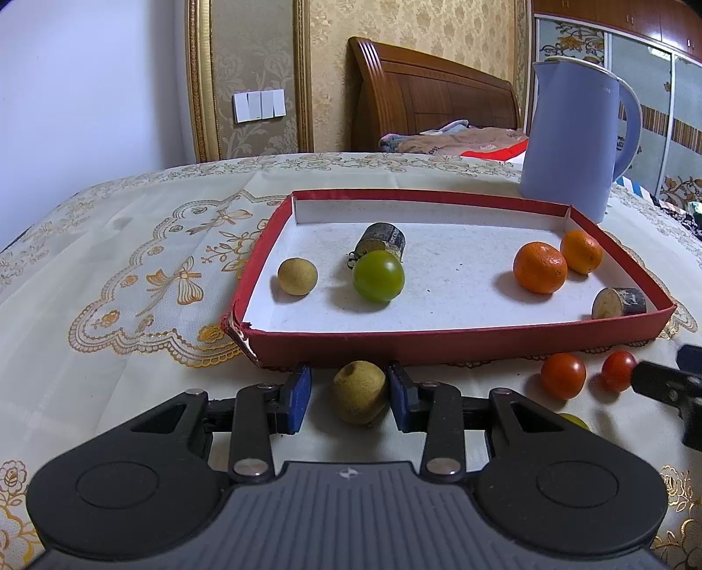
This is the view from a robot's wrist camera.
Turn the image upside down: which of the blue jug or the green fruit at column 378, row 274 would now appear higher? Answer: The green fruit
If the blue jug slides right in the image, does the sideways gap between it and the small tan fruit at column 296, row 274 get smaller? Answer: No
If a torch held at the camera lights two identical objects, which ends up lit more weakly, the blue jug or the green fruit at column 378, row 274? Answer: The blue jug
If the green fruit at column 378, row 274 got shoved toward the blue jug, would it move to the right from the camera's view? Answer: Yes
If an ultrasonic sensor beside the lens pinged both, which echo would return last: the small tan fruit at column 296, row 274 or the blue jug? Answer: The blue jug
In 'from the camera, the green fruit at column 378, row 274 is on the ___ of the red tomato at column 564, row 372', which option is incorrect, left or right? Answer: Right
